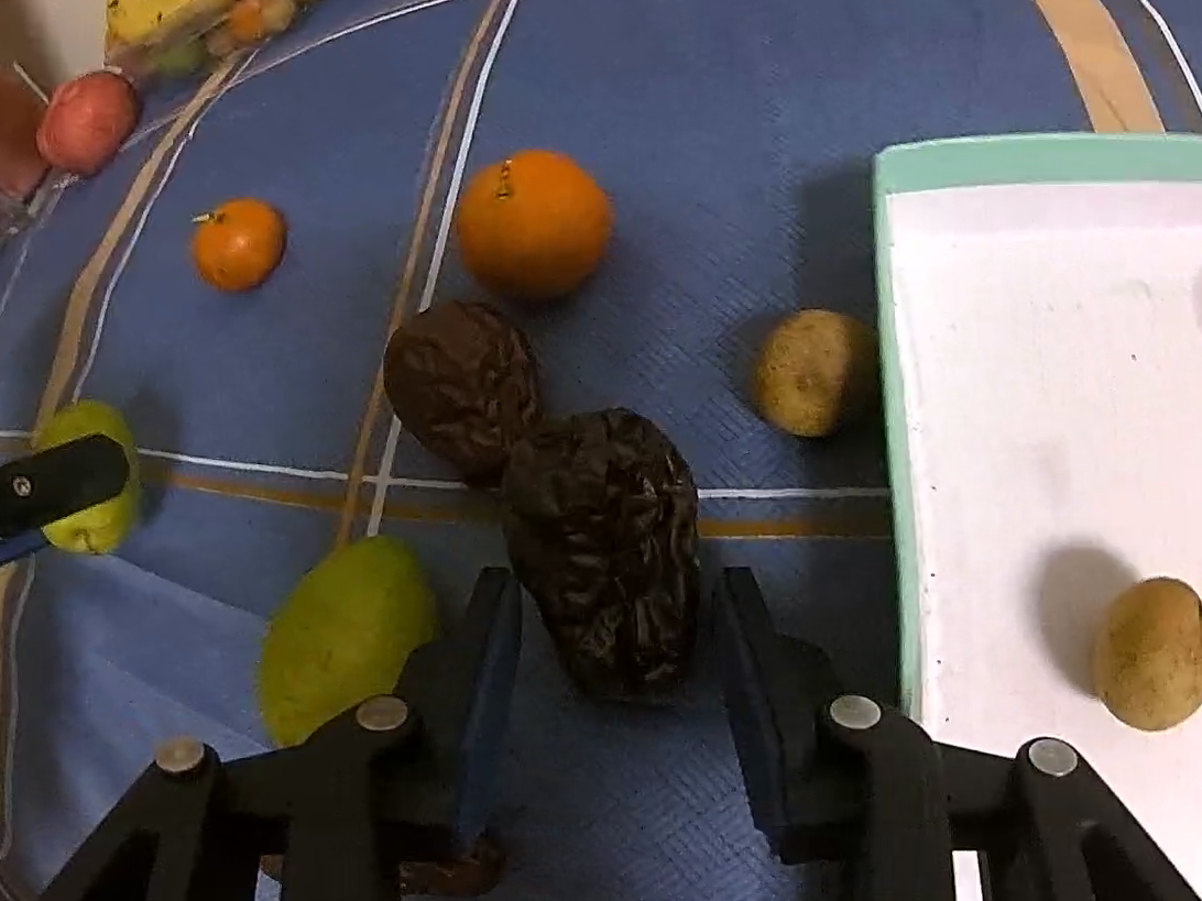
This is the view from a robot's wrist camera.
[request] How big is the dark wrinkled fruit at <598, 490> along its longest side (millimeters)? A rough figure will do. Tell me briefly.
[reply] Roughly 52 millimeters at its longest.
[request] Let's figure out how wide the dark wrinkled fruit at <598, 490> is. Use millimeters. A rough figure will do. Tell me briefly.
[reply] Somewhere near 33 millimeters.
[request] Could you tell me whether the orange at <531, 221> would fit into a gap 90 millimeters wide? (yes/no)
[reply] yes
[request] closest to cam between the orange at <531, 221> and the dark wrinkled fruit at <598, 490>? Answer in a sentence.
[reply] The dark wrinkled fruit is closest.
